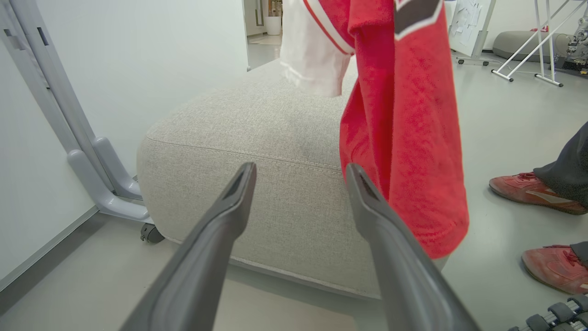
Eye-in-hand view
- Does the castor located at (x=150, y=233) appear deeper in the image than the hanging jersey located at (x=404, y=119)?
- Yes.
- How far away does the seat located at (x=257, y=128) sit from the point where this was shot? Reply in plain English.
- Estimated at 0.353 metres.
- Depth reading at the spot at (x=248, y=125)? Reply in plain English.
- I'd estimate 0.360 metres.
